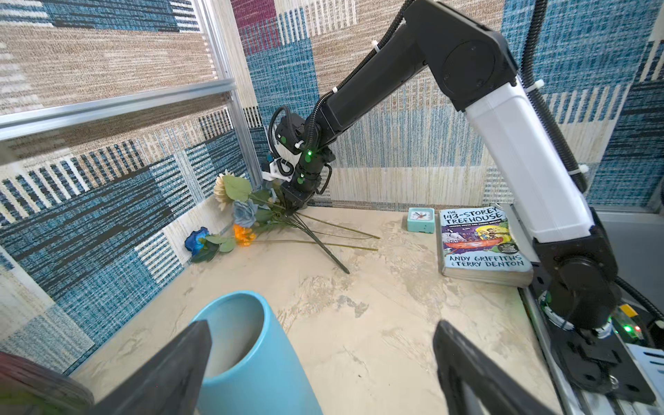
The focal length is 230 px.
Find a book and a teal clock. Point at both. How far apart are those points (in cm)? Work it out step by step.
Book: at (481, 244), depth ≈ 46.1 cm
Teal clock: at (420, 220), depth ≈ 55.9 cm
Offset in the image plane ≈ 8.8 cm
Depth offset = 55.9 - 46.1 = 9.8 cm
Straight-line distance = sqrt(offset in the image plane^2 + depth offset^2) = sqrt(8.8^2 + 9.8^2) = 13.2 cm
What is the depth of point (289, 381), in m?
0.188
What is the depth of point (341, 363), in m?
0.346
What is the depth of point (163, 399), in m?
0.068
